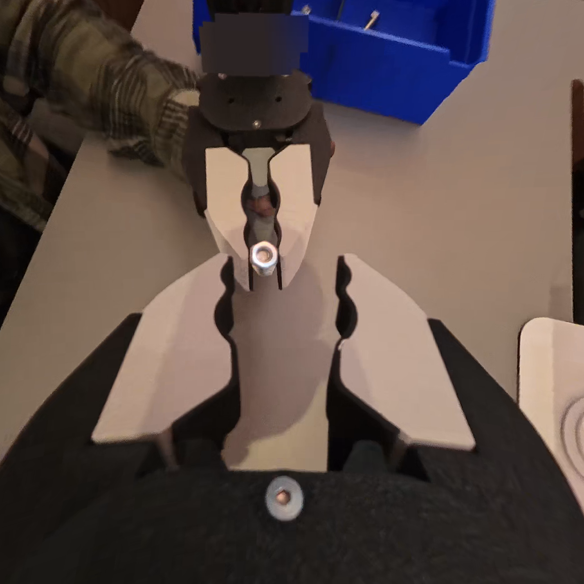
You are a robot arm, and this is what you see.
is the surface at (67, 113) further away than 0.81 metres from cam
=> no
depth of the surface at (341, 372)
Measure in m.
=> Maybe 0.076 metres.
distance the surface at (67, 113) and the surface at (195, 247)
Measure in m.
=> Estimated: 0.201 metres.
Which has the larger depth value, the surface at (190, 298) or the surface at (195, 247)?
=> the surface at (195, 247)
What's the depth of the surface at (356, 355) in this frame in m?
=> 0.080 metres or so.
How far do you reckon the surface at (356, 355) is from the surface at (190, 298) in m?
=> Around 0.053 metres.
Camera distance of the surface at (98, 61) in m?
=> Approximately 0.288 metres.
